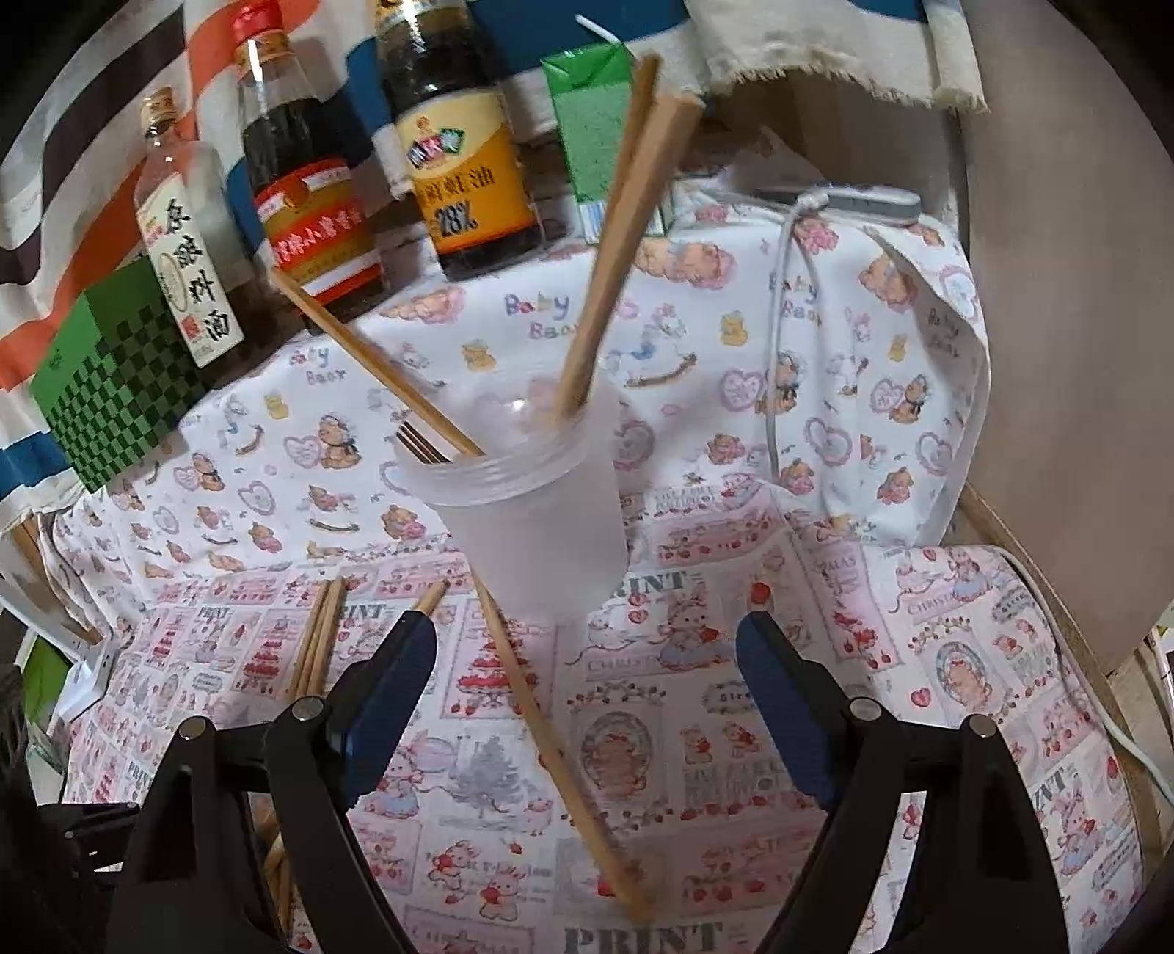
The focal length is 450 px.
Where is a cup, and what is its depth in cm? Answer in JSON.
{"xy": [532, 511], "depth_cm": 16.3}
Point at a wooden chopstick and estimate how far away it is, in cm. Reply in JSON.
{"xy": [356, 346], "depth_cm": 18.5}
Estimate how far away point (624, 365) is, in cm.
22.1
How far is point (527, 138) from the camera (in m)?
0.21
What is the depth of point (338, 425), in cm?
23.6
